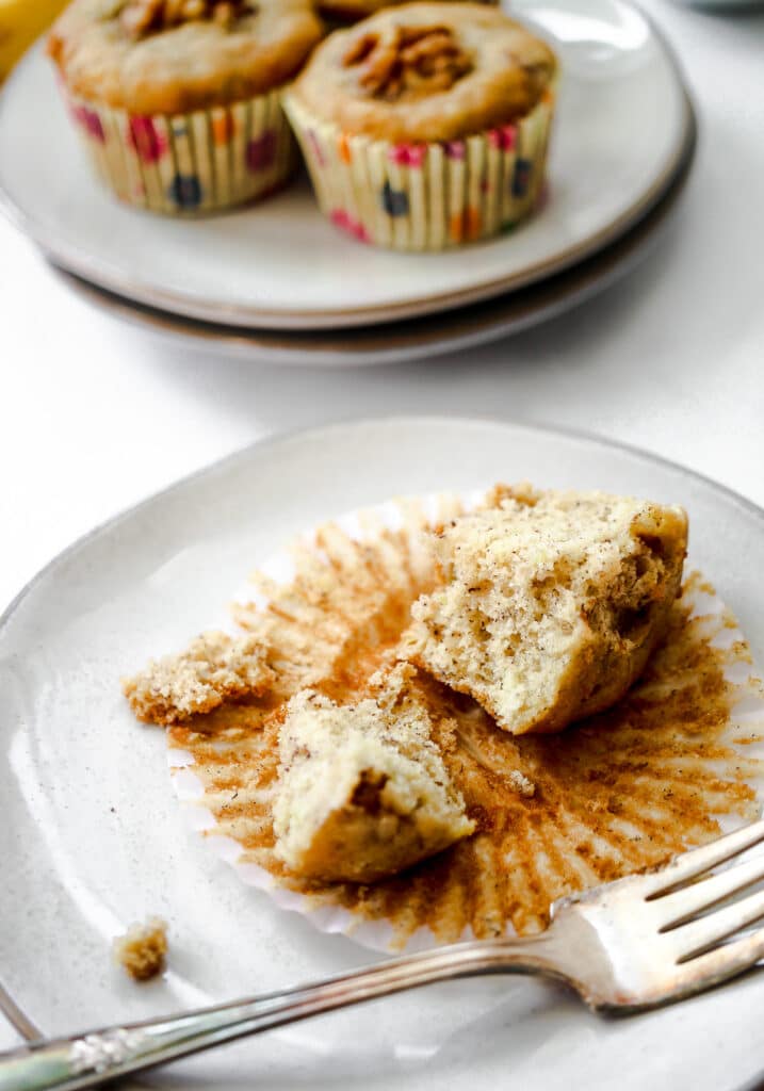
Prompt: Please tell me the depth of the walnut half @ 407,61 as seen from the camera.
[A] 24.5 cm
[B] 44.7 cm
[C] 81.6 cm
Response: [B] 44.7 cm

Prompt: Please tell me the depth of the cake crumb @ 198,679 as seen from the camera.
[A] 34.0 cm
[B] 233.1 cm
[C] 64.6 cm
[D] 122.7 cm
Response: [A] 34.0 cm

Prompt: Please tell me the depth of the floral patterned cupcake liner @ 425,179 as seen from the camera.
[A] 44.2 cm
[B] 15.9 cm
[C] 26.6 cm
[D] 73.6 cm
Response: [A] 44.2 cm

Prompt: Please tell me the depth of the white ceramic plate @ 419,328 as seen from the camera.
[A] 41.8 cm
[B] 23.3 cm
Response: [A] 41.8 cm

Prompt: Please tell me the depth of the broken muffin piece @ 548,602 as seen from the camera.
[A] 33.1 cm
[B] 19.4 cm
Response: [A] 33.1 cm

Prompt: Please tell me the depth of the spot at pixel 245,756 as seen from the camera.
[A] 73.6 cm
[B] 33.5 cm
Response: [B] 33.5 cm

